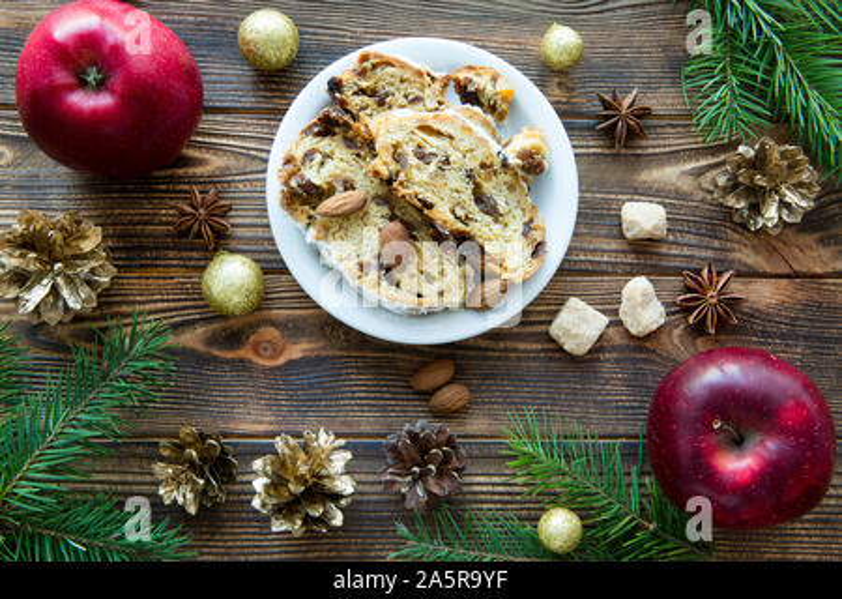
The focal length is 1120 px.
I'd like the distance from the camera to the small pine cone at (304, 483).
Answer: Approximately 46.4 centimeters
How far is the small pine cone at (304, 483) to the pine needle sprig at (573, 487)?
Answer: Approximately 11.4 centimeters
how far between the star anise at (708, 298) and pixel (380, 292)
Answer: Approximately 14.9 centimeters
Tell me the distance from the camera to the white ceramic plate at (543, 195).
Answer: Approximately 48.1 centimeters
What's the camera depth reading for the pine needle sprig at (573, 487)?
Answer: Approximately 47.6 centimeters
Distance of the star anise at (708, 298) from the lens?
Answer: Approximately 49.8 centimeters
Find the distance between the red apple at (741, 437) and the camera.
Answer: Approximately 46.1 centimeters
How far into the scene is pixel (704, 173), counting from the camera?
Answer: Approximately 51.2 centimeters
